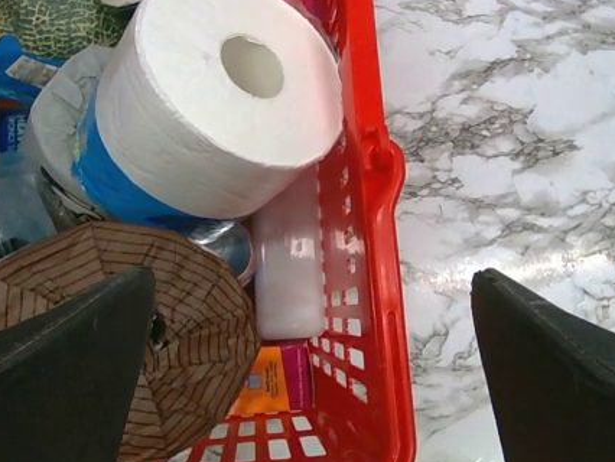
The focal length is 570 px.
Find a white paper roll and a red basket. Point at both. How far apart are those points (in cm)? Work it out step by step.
White paper roll: at (217, 103), depth: about 24.7 cm
Red basket: at (338, 456), depth: about 24.9 cm
Offset in the image plane: about 16.5 cm
Depth offset = 24.9 - 24.7 = 0.2 cm
Total distance = sqrt(offset in the image plane^2 + depth offset^2) = sqrt(16.5^2 + 0.2^2) = 16.5 cm
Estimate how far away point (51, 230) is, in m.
0.335
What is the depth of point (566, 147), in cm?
53.1
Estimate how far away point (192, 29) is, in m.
0.253
